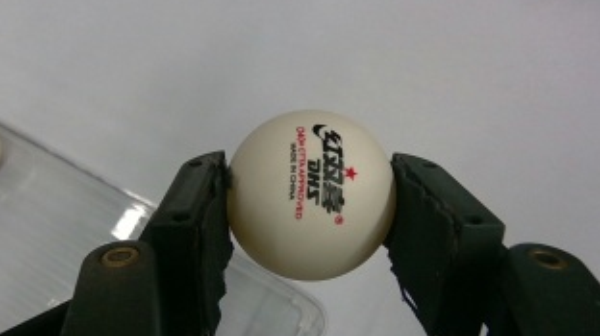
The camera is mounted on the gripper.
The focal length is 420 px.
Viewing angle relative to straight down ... 15°
